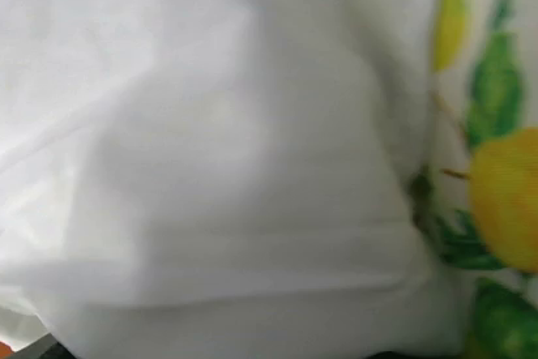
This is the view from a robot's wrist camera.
Query: Euclidean distance, fingertips → the plain white skirt at <183, 195>? (Unit: mm)
Result: My estimate: 70 mm.
